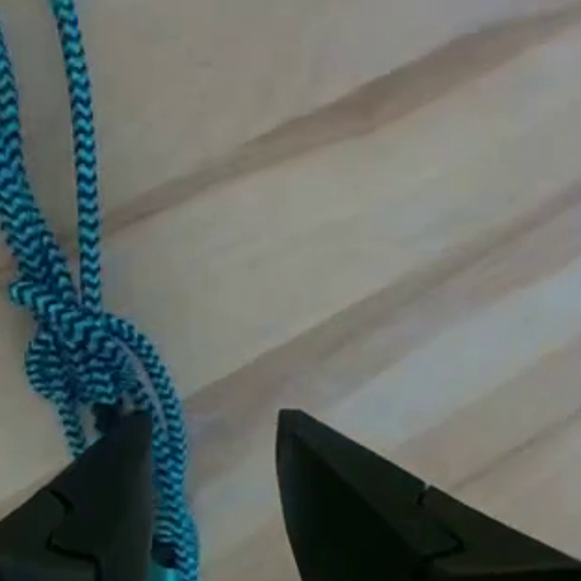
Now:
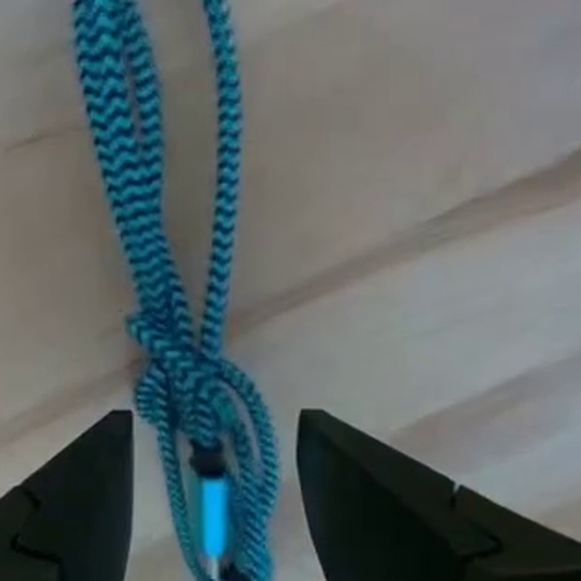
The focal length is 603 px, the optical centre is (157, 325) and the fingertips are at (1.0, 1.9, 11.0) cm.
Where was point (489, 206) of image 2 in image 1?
[305, 128]
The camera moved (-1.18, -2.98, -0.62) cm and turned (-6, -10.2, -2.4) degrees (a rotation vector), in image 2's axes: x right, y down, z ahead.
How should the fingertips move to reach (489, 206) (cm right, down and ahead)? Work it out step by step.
Same point in image 1: (305, 128)
Lens distortion: small
Corrected for the turn = (305, 128) rotated by (6, 10.2, 2.4) degrees = (445, 49)
Disparity in y = 49 - 206 = -157 px
Pixels from centre = 49 - 325 = -276 px
Depth = (focal length · move down - pixels from centre · move ahead) / disparity = (603 · (-2.98) - (-276) · (-0.62)) / (-157) = (-1796.94 - 171.12) / (-157) = -1968.06 / (-157) = 12.5 cm
Right of the camera = (x - centre x) · depth / focal length = (489 - 157) · 12.5 / 603 = 6.9 cm
Down from the camera = (y - centre y) · depth / focal length = (206 - 325) · 12.5 / 603 = -2.5 cm
From the fingertips = (right, down, depth) - fingertips = (6.9, -2.5, 12.5) - (1.0, 1.9, 11.0) = (5.9, -4.4, 1.5) cm
Between the fingers? no
